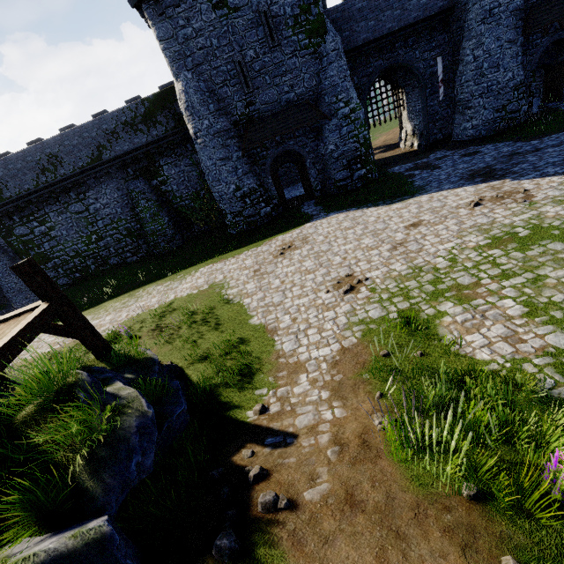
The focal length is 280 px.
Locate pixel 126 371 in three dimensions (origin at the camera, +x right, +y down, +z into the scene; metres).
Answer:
(-3.90, 2.24, 7.07)

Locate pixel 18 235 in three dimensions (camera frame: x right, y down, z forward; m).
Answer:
(-21.57, -3.78, 23.05)

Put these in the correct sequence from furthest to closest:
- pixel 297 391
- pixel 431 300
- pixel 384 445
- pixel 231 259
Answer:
1. pixel 231 259
2. pixel 431 300
3. pixel 297 391
4. pixel 384 445

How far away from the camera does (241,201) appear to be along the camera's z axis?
2011 centimetres

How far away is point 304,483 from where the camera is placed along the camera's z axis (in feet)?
14.3

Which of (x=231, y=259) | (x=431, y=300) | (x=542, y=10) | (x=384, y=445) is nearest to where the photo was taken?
(x=384, y=445)

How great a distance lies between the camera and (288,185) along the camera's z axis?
94.8 ft

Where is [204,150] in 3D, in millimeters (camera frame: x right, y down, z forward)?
(-5140, -8782, 18797)

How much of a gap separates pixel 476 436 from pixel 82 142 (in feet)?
87.7

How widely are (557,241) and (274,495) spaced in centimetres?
1026

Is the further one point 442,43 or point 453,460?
point 442,43

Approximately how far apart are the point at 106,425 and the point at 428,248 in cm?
1065

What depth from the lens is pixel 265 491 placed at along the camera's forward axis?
14.2ft

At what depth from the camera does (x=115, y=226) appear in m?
23.8

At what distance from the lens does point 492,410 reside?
4.95 m

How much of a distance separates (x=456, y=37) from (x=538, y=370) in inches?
1021

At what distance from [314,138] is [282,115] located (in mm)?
2737

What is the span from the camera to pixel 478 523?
341 centimetres

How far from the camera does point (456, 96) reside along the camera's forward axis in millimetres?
21656

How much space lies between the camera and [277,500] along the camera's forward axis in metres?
4.02

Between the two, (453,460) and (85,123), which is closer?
(453,460)

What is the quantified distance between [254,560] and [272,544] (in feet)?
0.87

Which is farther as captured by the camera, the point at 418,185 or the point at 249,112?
the point at 249,112
